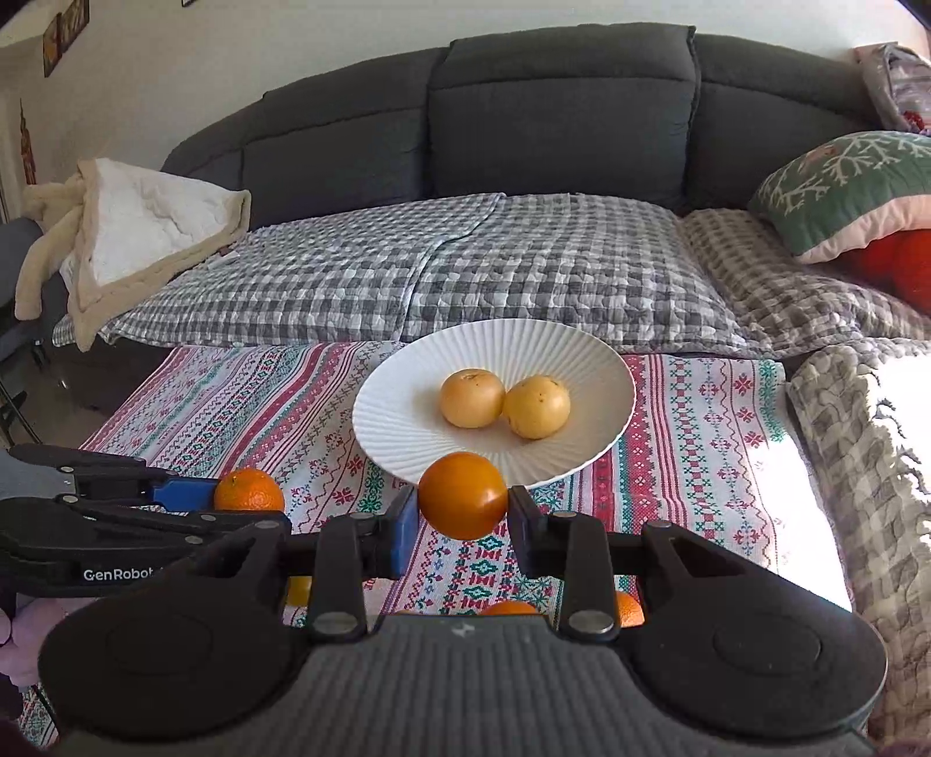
How wide does the smooth orange fruit at (460, 492) measure? -> 1.1 inches
depth from camera for the cream blanket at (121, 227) -> 35.8 inches
which is deeper the white plate or the smooth orange fruit at (460, 492) -> the white plate
